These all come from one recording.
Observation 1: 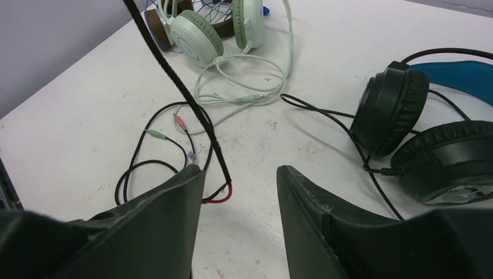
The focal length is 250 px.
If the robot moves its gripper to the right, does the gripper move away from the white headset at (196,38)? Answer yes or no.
yes
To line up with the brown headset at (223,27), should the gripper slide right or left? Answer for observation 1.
left
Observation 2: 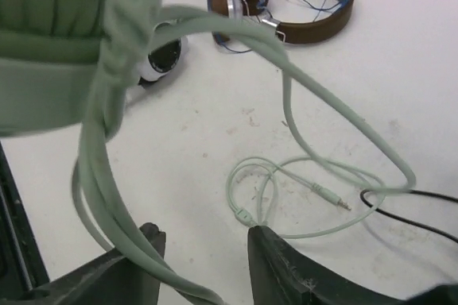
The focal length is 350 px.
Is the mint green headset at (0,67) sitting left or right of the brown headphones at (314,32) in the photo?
left
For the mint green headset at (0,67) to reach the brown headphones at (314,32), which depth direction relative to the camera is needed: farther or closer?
farther
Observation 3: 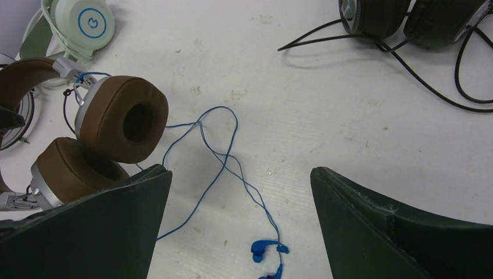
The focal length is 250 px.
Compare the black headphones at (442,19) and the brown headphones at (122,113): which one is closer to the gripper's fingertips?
the brown headphones
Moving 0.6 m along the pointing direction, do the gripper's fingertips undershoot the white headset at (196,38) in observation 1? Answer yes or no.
no
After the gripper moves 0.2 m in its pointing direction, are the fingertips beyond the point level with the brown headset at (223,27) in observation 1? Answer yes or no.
no
